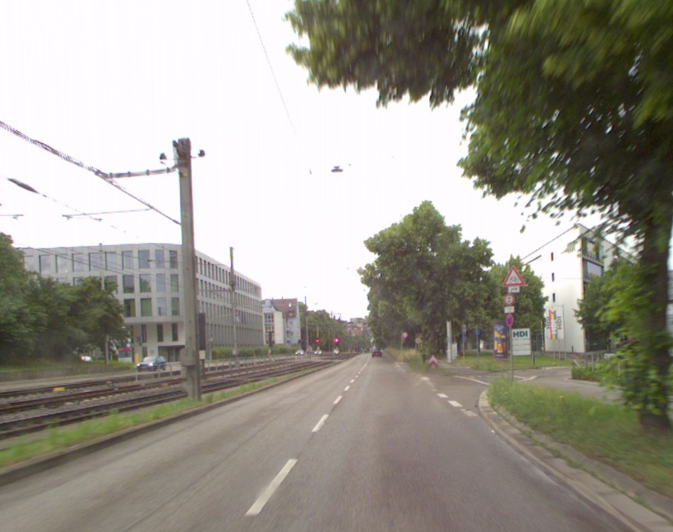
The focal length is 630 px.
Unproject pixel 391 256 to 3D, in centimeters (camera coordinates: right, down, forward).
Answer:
(340, -49, 3745)

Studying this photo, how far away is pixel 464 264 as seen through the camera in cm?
3716

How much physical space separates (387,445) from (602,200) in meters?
4.96

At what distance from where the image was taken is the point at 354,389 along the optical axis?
930 inches

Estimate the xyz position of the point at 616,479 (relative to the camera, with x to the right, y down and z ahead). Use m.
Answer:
(2.96, 2.20, 6.18)

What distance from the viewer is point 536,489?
6.49m

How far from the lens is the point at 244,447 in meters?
9.91

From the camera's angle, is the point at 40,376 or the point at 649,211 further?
the point at 40,376

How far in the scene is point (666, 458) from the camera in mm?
6617

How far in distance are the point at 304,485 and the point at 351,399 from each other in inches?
462

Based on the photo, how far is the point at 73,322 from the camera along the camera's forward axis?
55.5 metres

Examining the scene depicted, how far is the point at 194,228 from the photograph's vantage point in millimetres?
19355

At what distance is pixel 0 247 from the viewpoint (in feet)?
165

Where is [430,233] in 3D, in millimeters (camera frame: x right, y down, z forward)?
(5692, -1834, 37497)

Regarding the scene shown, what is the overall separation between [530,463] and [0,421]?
1439 centimetres

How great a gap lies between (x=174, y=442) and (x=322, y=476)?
409 cm

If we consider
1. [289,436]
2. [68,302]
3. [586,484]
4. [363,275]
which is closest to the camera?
[586,484]

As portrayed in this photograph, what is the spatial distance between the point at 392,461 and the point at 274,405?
32.0 ft

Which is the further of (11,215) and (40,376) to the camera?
(40,376)

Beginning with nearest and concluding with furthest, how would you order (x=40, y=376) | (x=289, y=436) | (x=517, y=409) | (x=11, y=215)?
(x=289, y=436)
(x=517, y=409)
(x=11, y=215)
(x=40, y=376)

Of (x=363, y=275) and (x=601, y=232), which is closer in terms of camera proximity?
(x=601, y=232)

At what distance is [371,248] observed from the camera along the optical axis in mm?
37740

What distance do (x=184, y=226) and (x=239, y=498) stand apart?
13.6 metres
